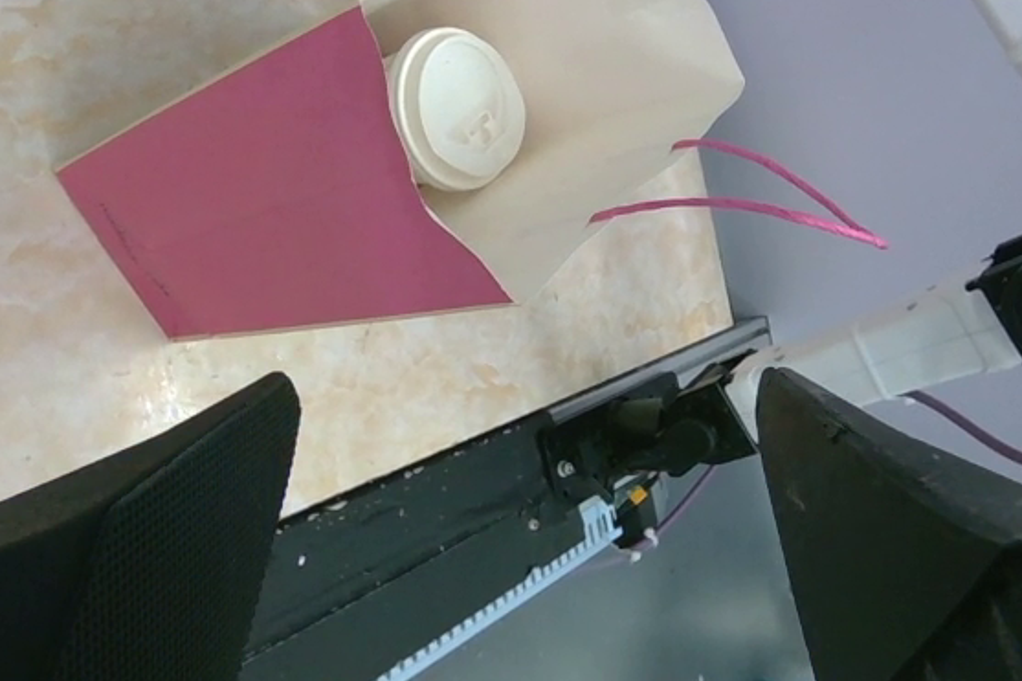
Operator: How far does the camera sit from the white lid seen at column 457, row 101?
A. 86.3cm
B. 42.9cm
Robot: B
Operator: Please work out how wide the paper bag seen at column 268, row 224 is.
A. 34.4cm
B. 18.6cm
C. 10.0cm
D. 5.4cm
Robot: C
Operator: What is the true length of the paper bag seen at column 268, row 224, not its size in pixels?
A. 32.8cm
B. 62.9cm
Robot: A
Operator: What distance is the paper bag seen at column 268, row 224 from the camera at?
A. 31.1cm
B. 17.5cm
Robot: A
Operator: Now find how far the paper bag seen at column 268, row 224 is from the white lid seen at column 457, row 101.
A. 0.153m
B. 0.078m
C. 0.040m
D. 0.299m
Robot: A
